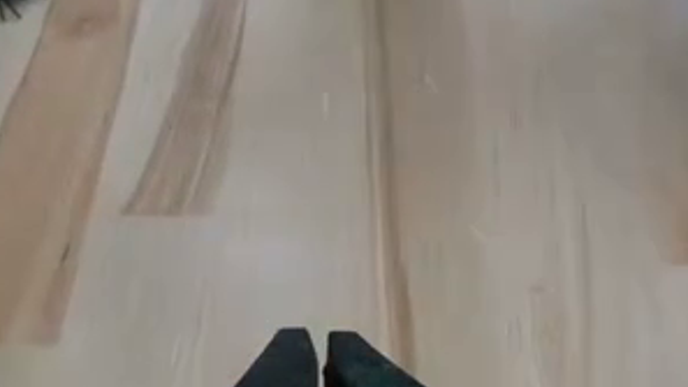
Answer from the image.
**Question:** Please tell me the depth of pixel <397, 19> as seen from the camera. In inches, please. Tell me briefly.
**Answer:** The distance between the lens and pixel <397, 19> is 12.0 inches.

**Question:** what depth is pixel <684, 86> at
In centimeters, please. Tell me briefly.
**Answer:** Pixel <684, 86> appears at a camera distance of 28.0 centimeters.

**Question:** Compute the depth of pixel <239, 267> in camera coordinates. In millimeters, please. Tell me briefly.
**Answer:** Pixel <239, 267> is at a depth of 229 millimeters.

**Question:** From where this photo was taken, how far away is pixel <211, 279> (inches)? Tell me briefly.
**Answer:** Seen from the camera, pixel <211, 279> lies at a depth of 8.9 inches.

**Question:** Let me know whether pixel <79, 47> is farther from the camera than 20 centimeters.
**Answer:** yes

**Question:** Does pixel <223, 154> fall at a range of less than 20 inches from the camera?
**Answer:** yes

